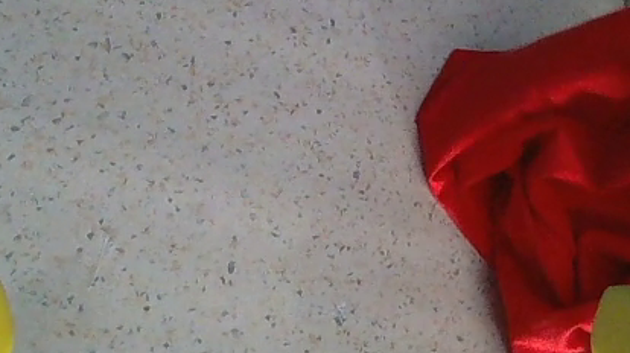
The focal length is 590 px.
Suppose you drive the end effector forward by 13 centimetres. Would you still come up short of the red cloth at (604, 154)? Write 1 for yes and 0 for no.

1

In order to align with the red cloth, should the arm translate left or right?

right

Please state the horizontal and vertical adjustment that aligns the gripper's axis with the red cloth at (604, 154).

right: 15.6 centimetres, then down: 9.1 centimetres

